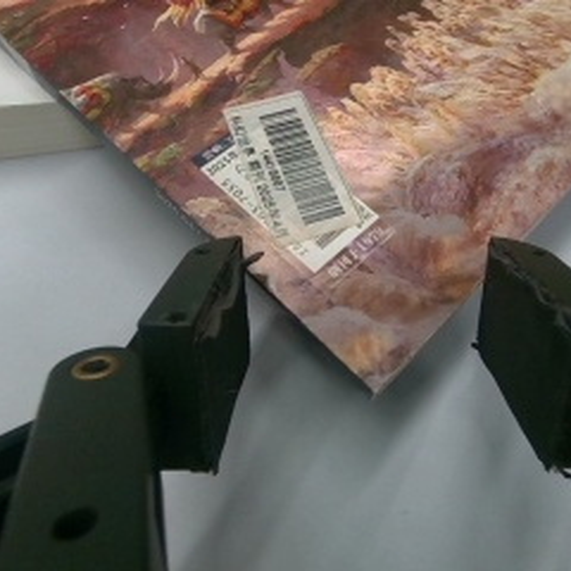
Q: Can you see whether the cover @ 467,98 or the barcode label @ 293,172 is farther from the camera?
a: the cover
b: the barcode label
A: a
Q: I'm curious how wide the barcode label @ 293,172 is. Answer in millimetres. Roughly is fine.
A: 19 mm
